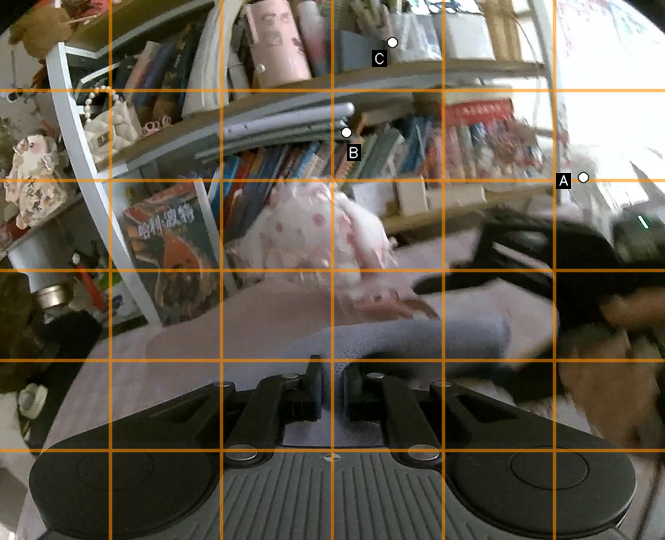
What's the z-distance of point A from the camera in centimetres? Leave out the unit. 61.8
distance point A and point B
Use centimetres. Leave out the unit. 68.8
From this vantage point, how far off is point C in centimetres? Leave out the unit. 37.2
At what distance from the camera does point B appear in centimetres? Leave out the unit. 50.0
